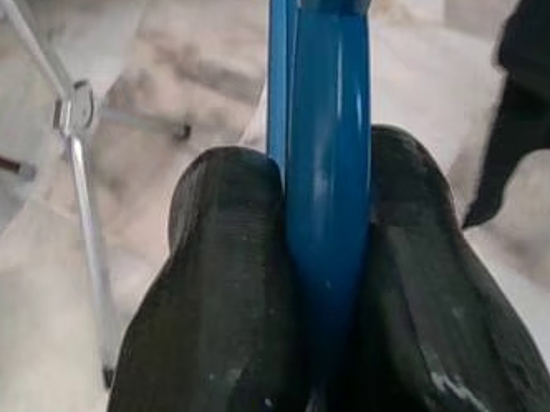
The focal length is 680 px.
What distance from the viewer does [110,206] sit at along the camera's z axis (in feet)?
3.59

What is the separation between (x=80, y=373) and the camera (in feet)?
3.06

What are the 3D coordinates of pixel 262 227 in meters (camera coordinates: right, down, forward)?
(-0.001, 0.002, 0.072)

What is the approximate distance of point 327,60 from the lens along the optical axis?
0.233ft

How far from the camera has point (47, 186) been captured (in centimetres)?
114.1

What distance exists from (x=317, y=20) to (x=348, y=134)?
0.01 meters

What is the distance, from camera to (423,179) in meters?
0.08

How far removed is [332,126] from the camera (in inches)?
2.80

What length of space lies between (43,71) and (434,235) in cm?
76.2

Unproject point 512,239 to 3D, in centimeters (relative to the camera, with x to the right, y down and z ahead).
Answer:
(32.8, 4.4, 95.2)

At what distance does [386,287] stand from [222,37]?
4.214ft

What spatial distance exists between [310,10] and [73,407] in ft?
3.02

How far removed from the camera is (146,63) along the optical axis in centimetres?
129.1

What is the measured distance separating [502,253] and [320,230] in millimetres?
926

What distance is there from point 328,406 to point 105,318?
0.83m

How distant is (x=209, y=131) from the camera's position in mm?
1157

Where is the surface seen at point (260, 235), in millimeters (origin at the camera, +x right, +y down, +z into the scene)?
(-1, 3, 71)

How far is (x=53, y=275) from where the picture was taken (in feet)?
3.38
